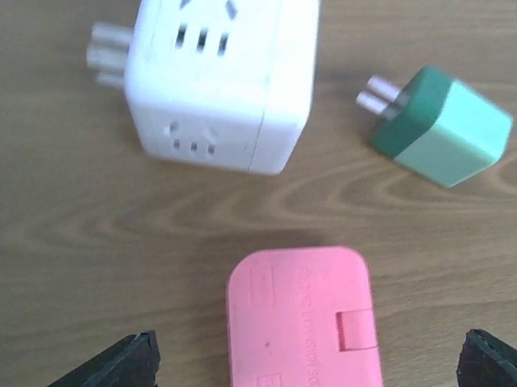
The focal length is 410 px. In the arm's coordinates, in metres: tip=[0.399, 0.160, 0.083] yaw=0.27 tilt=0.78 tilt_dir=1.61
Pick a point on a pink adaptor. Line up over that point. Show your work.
Pink adaptor: at (306, 371)
Going straight down, the gripper lands at: (275, 353)
Error right in the picture ≈ 0.012 m
Error up in the picture ≈ -0.006 m
Picture right, in the arm's axes = (cos(yaw), sin(yaw)) = (cos(0.27), sin(0.27)) = (0.964, 0.267)
Picture up, in the arm's axes = (-sin(yaw), cos(yaw)) = (-0.267, 0.964)
Move = error right × picture right + error up × picture up = 0.012 × (0.964, 0.267) + (-0.006) × (-0.267, 0.964) = (0.013, -0.003) m
New position = tip + move = (0.399, 0.160) + (0.013, -0.003) = (0.412, 0.157) m
Distance to move = √(0.013² + (-0.003)²) = 0.013 m
Already lined up (within 0.02 m)? 0.013 < 0.02, so yes
